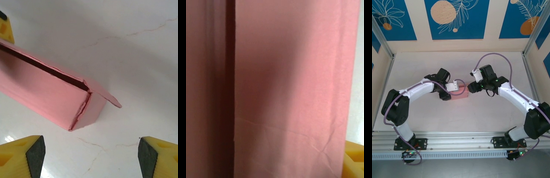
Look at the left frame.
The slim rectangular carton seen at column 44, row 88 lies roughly 3.0 in from the fingertips.
